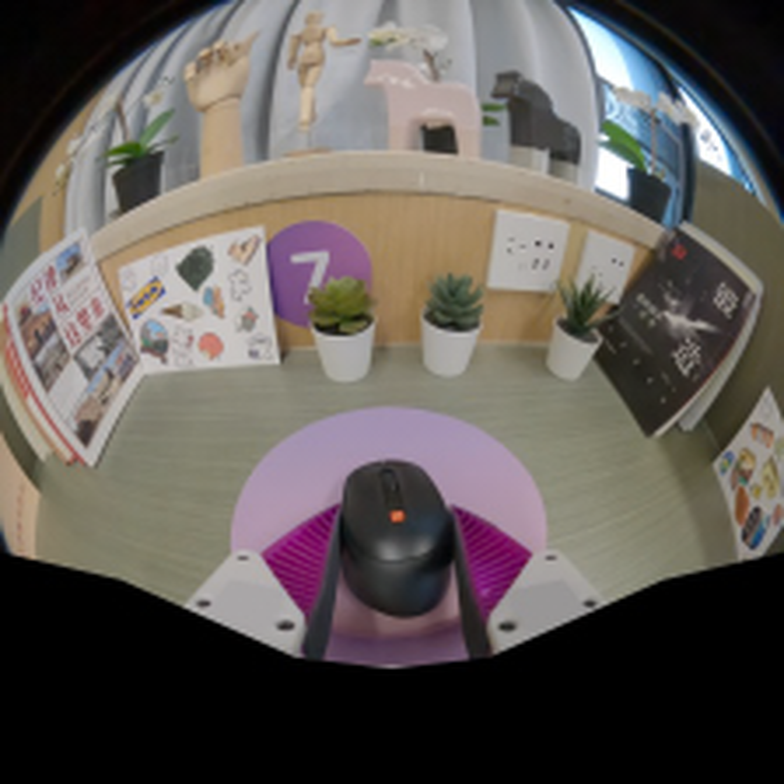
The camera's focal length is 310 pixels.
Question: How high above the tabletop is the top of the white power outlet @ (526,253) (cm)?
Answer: 15.7

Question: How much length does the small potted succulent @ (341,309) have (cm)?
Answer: 9.3

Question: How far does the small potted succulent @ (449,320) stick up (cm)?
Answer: 9.4

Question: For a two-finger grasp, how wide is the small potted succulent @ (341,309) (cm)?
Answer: 5.6

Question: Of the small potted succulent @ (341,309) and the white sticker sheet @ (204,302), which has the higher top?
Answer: white sticker sheet

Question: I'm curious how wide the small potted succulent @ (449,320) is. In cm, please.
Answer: 5.5

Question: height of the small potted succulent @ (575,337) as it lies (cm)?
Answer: 10.1

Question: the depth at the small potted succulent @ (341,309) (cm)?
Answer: 26.5

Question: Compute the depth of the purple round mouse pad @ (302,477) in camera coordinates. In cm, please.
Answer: 21.9

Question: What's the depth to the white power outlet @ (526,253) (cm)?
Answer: 27.9

